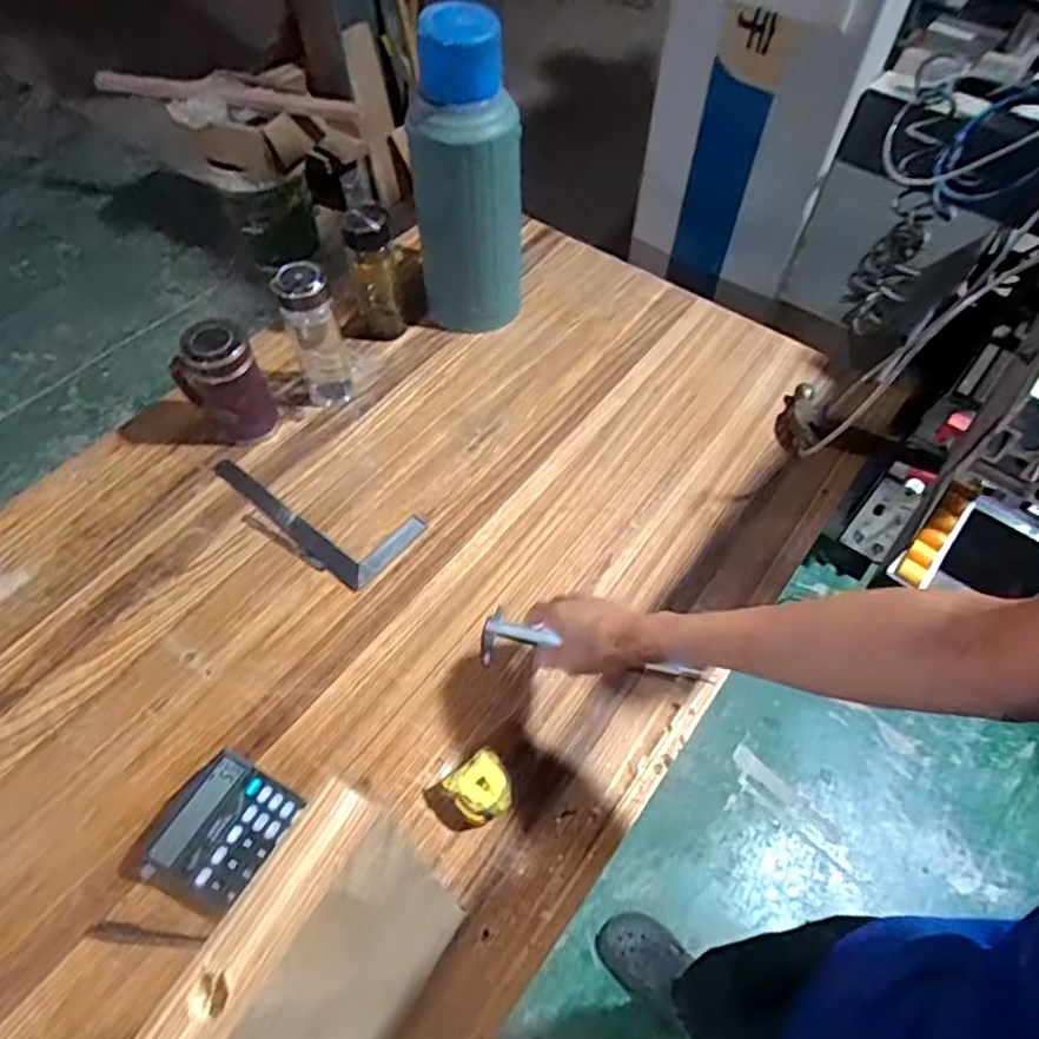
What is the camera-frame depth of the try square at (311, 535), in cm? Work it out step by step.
Opposite edges: (212, 468), (425, 530)
Real size across the view ≈ 29.6 cm
Apparent size = √((425 − 212)² + (530 − 468)²) = 222 px
Focal length ≈ 690 px
Depth = focal length × real size / apparent size = 690 × 29.6 / 222 = 92.0 cm
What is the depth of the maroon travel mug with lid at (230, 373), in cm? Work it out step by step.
Opposite edges: (194, 323), (247, 442)
Real size across the view ≈ 17.6 cm
Apparent size = √((247 − 194)² + (442 − 323)²) = 130 px
Depth = focal length × real size / apparent size = 690 × 17.6 / 130 = 93.4 cm
